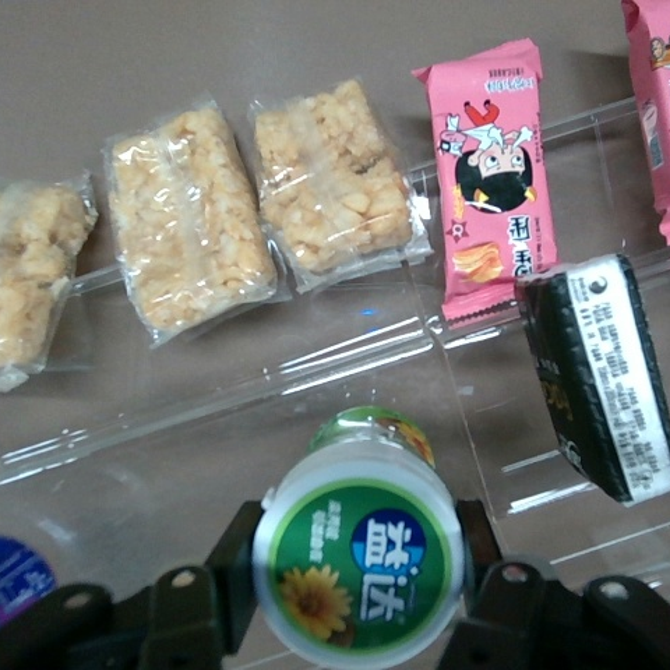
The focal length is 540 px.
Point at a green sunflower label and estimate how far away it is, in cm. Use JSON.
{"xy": [358, 564], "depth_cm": 12.8}
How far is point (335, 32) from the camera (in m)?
0.296
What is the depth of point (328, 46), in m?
0.296
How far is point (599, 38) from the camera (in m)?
0.298
